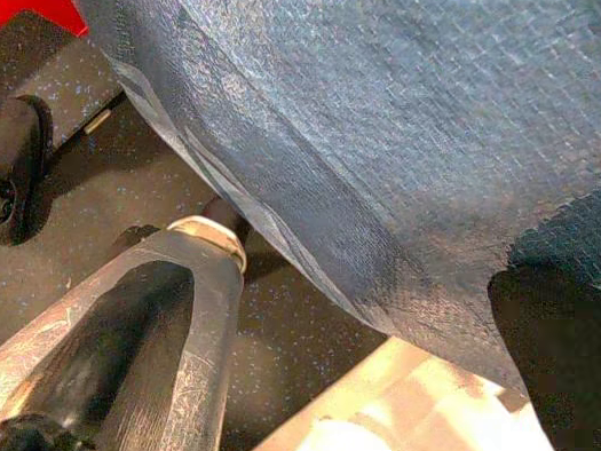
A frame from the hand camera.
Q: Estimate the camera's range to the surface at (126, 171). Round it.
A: Roughly 60cm
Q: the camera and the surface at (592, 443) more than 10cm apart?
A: No
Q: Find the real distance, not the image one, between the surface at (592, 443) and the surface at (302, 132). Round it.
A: Roughly 8cm
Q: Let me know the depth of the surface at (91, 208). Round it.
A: Roughly 60cm
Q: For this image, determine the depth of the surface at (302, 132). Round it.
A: Roughly 12cm
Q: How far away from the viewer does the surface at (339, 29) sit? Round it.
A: Roughly 8cm
